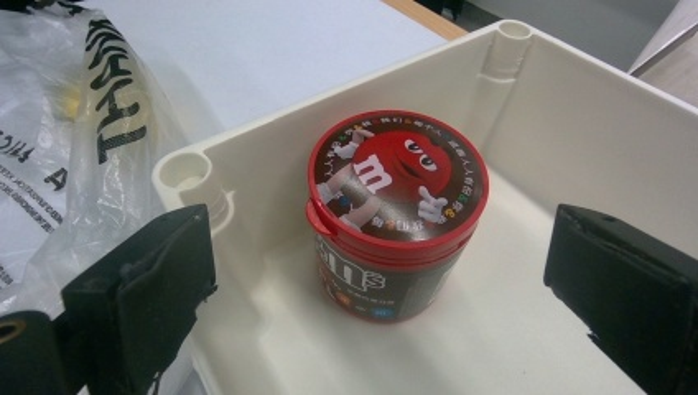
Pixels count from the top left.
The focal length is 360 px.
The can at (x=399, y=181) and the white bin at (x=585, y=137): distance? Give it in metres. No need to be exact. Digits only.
0.12
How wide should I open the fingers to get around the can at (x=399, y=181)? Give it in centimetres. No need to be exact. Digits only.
6
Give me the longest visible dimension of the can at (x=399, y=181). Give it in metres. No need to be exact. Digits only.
0.09
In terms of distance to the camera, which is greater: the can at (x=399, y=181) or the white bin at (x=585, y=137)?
white bin
